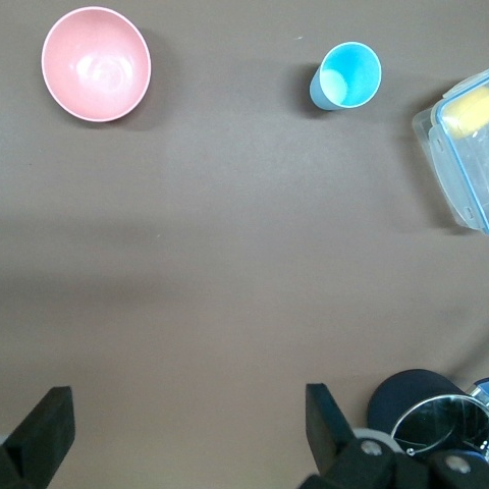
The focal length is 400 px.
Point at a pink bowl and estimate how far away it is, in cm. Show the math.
Position in the image: (96, 63)
Edge pixels: (42, 64), (150, 64)
Size in the image = 150 - 42 = 108 px
Physical size ~ 13.4 cm
Distance from the camera = focal length * physical size / size in the image = 400 * 13.4 / 108 = 49.6 cm
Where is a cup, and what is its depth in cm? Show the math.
Position in the image: (347, 78)
Edge pixels: (314, 75), (381, 75)
Size in the image = 381 - 314 = 67 px
Physical size ~ 8.2 cm
Distance from the camera = focal length * physical size / size in the image = 400 * 8.2 / 67 = 49.0 cm
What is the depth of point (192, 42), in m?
0.53
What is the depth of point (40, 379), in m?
0.61
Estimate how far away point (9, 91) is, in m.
0.54
